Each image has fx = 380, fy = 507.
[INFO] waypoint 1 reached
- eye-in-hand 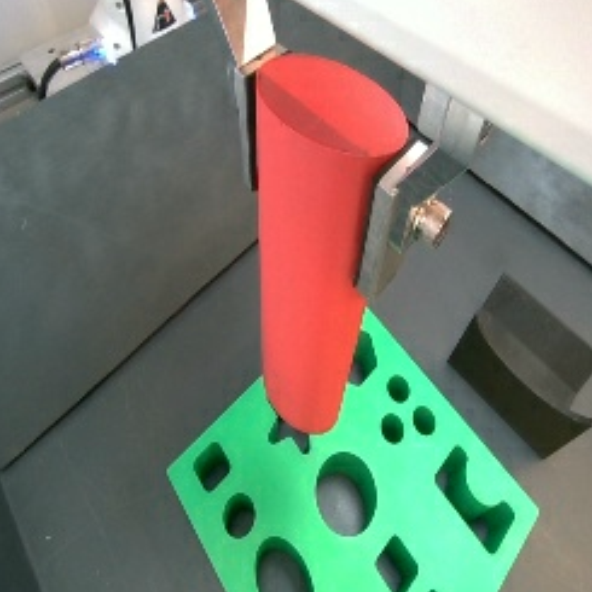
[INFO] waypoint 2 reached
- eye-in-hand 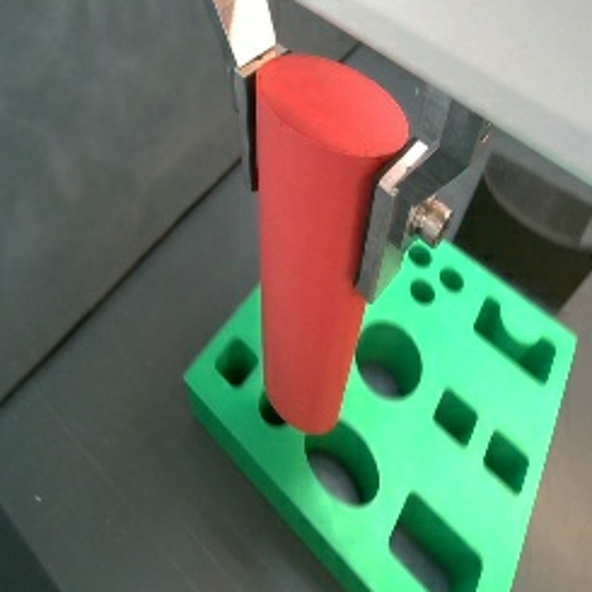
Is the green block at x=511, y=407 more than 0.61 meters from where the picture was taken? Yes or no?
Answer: No.
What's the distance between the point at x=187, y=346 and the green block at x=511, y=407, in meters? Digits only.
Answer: 0.266
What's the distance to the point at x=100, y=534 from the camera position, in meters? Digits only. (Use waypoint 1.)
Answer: 0.343
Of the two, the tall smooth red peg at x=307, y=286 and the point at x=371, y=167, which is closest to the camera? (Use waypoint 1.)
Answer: point at x=371, y=167
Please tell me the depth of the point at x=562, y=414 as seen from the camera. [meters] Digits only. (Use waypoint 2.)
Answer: 0.336
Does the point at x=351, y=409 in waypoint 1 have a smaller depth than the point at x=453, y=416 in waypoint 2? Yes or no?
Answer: No.
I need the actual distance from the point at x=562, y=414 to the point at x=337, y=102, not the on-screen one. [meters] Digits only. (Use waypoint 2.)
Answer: 0.330
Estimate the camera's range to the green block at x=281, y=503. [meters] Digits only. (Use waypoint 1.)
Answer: 0.316
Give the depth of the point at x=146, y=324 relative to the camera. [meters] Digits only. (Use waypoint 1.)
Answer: 0.424
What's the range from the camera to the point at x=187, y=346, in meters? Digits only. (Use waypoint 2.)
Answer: 0.340
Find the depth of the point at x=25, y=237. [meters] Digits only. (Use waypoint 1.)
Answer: 0.353
